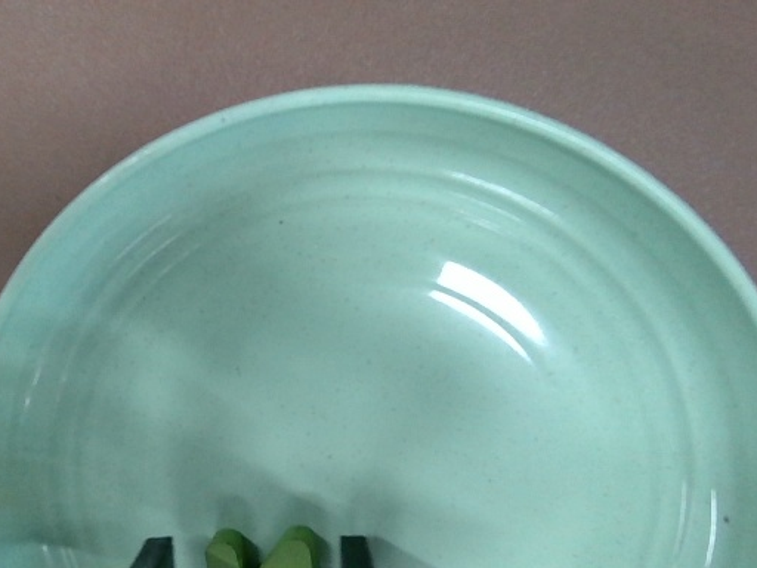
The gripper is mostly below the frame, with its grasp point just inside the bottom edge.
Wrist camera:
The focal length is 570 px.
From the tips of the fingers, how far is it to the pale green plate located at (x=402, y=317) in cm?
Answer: roughly 8.2 cm
